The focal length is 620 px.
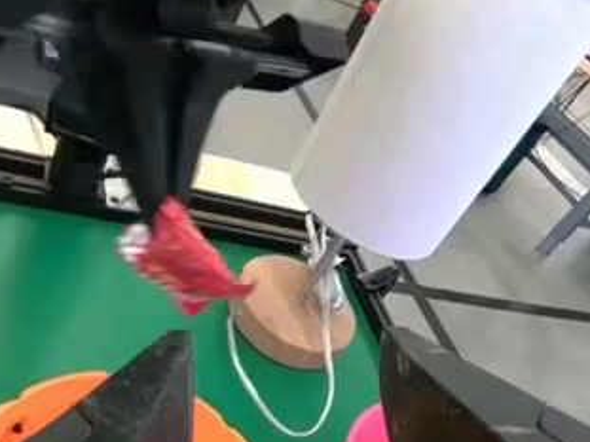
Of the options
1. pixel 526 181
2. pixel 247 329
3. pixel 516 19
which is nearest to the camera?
pixel 516 19

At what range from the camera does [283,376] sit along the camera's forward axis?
61.6 cm

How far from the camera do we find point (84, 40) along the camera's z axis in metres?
0.248

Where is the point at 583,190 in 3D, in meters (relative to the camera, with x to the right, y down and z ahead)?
(1.546, -0.158, 3.536)

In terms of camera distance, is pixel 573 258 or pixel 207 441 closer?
pixel 207 441

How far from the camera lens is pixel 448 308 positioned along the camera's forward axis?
8.360 ft

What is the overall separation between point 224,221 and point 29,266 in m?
0.264

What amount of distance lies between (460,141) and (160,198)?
0.303m

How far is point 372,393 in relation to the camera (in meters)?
0.661

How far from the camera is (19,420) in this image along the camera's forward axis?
32.5 centimetres

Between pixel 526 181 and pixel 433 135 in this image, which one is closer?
pixel 433 135

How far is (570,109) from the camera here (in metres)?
3.764

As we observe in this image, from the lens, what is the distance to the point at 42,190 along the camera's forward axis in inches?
24.93

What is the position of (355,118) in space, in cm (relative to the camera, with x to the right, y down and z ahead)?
(4.7, -8.3, 51.5)

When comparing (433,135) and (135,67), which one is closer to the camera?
(135,67)

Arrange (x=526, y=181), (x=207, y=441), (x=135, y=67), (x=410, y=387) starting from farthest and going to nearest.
(x=526, y=181), (x=207, y=441), (x=135, y=67), (x=410, y=387)

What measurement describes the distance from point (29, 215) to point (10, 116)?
0.174 metres

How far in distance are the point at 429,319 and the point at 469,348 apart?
0.179m

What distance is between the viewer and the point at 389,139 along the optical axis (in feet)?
1.647

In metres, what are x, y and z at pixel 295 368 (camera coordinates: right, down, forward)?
(-0.001, 0.152, 0.630)

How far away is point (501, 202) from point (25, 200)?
3.373 meters

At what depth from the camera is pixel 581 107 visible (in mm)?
3816

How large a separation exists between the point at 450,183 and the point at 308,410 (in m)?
0.254
